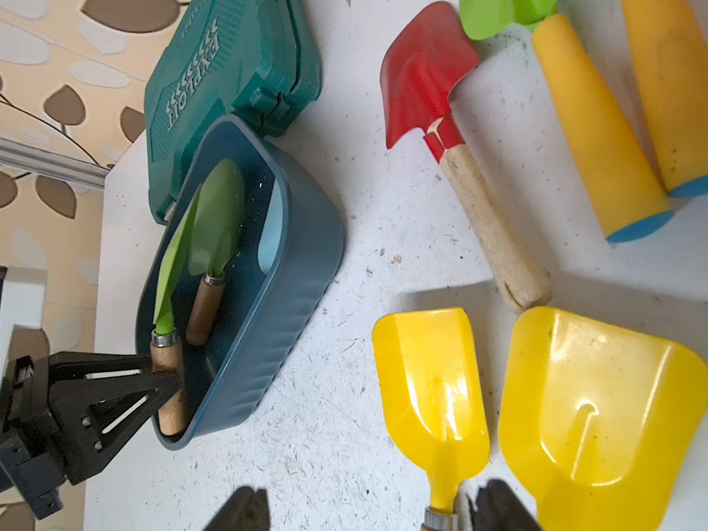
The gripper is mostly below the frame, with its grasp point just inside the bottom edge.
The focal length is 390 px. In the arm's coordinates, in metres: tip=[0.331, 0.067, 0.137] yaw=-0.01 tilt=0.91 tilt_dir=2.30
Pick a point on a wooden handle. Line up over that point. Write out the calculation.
Wooden handle: at (211, 286)
Spot straight below the gripper: (529, 436)
Offset right in the image ≈ -0.266 m
Offset up in the image ≈ 0.090 m
Image right, in the arm's axes = (cos(yaw), sin(yaw)) = (cos(-0.01), sin(-0.01)) = (1.000, -0.010)
Image up, in the arm's axes = (-sin(yaw), cos(yaw)) = (0.010, 1.000)
Move = offset right × image right + offset up × image up = -0.266 × (1.000, -0.010) + 0.090 × (0.010, 1.000) = (-0.265, 0.093) m
New position = tip + move = (0.331, 0.067) + (-0.265, 0.093) = (0.066, 0.160) m
Distance to move = √((-0.265)² + 0.093²) = 0.281 m
Already lined up (within 0.02 m)? 0.281 ≥ 0.02, so no
